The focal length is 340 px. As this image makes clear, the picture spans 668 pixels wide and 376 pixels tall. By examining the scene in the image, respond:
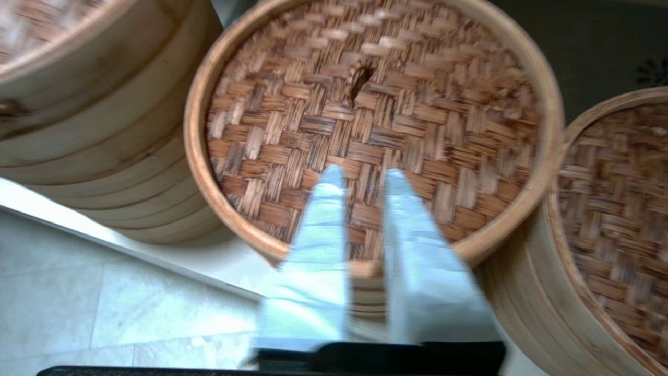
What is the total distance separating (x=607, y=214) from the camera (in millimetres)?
268

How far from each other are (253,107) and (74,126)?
12.9 centimetres

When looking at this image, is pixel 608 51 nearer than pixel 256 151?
No

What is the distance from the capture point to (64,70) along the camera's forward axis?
21.1cm

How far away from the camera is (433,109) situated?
0.780ft

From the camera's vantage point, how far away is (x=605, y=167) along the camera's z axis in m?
0.282

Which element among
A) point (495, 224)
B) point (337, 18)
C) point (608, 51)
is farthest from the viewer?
point (608, 51)

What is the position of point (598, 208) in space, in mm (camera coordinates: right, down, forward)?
(213, 13, 271)

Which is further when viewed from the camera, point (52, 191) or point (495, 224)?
point (52, 191)

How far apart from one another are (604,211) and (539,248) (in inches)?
2.20

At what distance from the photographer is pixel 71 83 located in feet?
0.718

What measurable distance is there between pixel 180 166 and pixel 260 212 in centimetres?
16.6

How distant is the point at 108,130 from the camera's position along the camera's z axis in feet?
0.860

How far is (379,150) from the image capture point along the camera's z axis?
0.752 feet

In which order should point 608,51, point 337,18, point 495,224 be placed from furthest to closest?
point 608,51 → point 337,18 → point 495,224

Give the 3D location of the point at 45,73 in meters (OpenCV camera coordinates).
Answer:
(-0.177, -0.073, 0.207)

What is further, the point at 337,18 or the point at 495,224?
the point at 337,18

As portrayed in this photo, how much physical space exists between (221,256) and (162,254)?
0.288ft

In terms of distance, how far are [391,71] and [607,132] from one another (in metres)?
0.203

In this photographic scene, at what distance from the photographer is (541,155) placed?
0.217 m

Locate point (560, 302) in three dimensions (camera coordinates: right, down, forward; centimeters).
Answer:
(18.4, 8.9, 27.3)

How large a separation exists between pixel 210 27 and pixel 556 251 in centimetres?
34.6

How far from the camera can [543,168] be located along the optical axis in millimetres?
211
